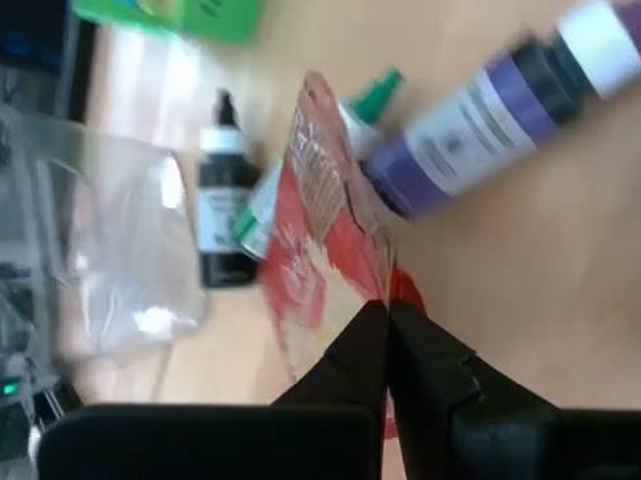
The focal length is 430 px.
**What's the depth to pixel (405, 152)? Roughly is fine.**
16 cm

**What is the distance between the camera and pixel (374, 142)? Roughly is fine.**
19 cm

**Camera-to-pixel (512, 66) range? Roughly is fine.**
14 cm

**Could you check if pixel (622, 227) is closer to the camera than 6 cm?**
no

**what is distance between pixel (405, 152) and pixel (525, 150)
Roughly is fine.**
4 cm

